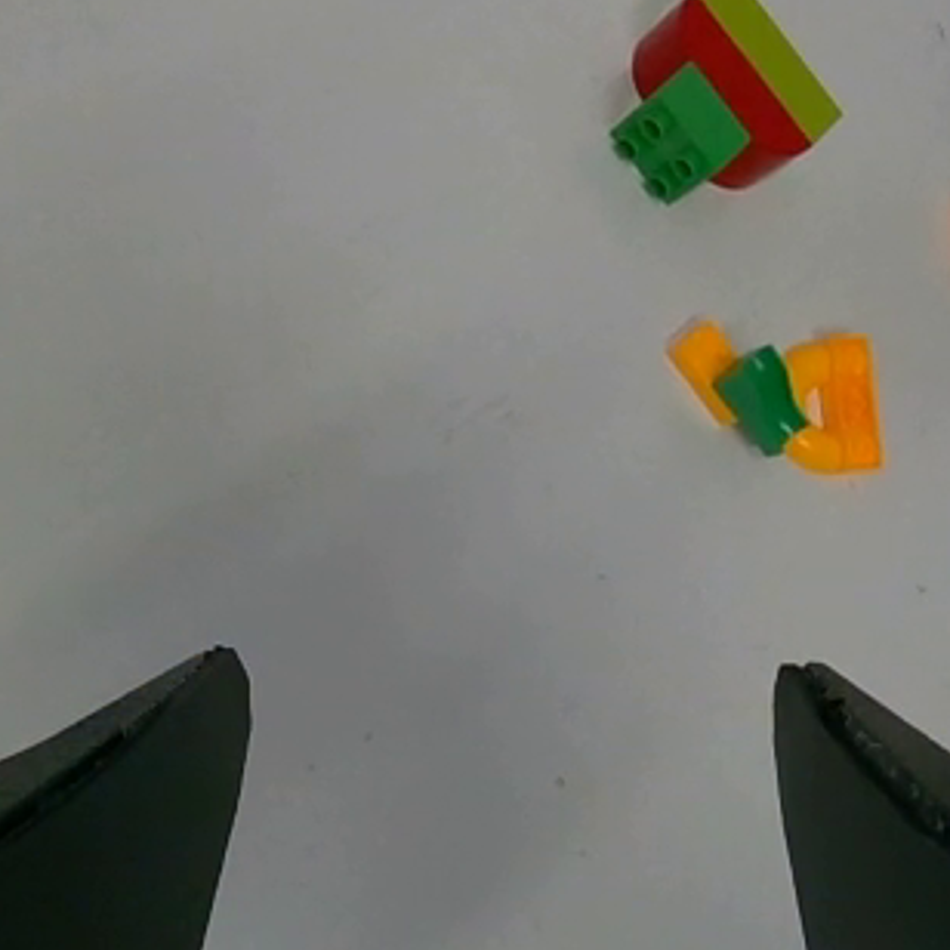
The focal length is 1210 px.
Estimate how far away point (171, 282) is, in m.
0.332
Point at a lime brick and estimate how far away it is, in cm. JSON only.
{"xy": [738, 13], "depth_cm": 38.9}
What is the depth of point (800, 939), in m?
0.397
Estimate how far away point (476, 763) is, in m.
0.355
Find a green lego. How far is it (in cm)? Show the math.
Position in the image: (686, 131)
Edges: (639, 166), (722, 101)
Size in pixels = sqrt((722 - 639)^2 + (166 - 101)^2) = 105 px
True size: about 3.3 cm
Depth = focal length * true size / size in pixels = 1210 * 3.3 / 105 = 38.0 cm
